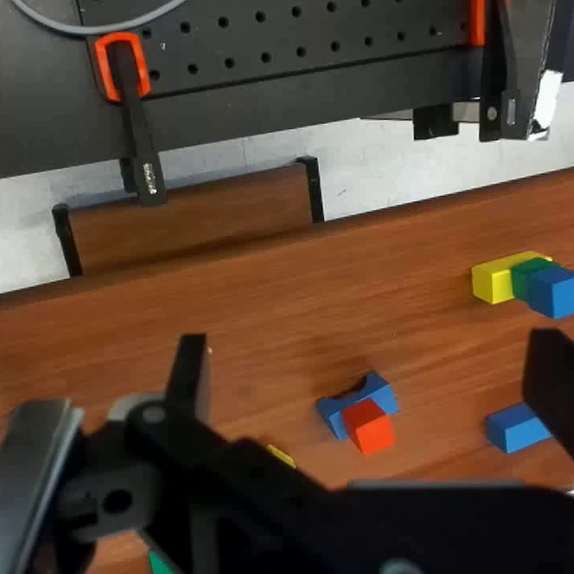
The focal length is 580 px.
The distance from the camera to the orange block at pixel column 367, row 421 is 18.9 in.
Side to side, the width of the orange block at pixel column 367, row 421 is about 1.4 in.
